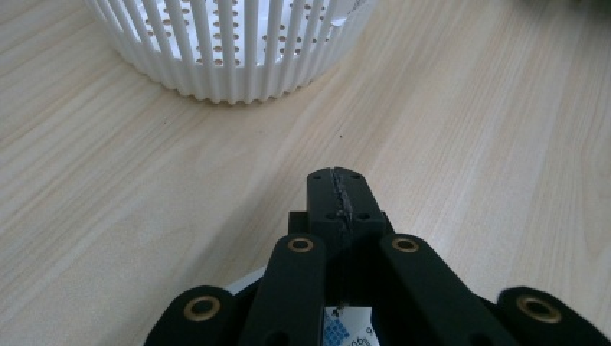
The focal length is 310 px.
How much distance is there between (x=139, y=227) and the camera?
126 millimetres

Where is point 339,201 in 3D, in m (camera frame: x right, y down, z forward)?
(0.009, 0.008, 0.088)

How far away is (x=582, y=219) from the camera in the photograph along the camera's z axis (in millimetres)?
164

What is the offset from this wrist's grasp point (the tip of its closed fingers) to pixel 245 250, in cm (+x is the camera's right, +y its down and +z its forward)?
(-3.4, 2.4, 1.6)

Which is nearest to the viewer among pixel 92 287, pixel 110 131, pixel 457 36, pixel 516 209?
pixel 92 287

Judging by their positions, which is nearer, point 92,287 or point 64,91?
point 92,287

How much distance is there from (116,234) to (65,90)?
73mm

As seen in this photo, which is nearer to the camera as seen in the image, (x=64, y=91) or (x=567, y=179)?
(x=64, y=91)

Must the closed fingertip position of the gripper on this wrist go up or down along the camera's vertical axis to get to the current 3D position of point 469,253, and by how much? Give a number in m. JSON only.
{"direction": "down", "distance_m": 0.030}

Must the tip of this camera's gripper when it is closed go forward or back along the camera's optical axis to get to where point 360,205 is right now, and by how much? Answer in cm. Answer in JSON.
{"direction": "back", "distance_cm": 2.9}

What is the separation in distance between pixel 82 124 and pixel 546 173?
23.5 cm

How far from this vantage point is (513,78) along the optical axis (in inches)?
7.66

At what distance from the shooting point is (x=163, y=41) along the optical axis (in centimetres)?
11.3

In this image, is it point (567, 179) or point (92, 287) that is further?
point (567, 179)

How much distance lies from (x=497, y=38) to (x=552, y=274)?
0.492ft

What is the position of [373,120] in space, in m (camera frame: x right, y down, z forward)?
(0.036, -0.028, 0.165)

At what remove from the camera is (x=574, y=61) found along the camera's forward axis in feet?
0.690

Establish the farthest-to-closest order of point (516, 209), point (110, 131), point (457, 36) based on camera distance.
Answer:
point (457, 36) → point (516, 209) → point (110, 131)

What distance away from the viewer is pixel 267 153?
0.147m

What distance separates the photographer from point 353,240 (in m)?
0.079

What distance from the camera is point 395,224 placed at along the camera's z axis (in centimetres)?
14.5

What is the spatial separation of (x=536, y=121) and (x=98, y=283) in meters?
0.236

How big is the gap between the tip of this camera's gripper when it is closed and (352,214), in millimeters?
33

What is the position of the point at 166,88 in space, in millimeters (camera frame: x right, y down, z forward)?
(-67, -41, 151)

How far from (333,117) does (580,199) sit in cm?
14.1

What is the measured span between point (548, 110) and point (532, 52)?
4.6 centimetres

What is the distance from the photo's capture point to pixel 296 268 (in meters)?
0.063
